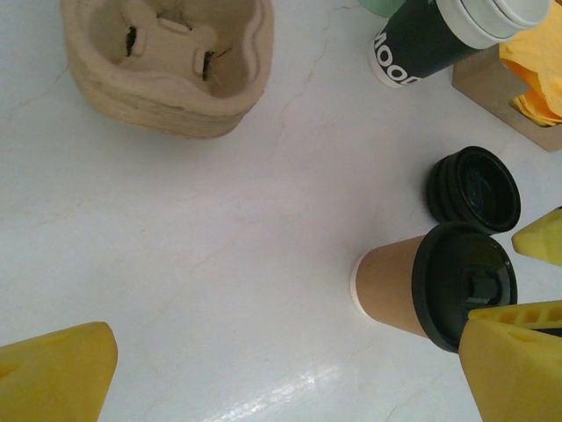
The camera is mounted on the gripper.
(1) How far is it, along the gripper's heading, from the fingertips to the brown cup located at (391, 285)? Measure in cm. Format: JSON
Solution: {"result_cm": 12.9}
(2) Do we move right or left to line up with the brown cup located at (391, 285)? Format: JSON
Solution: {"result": "right"}
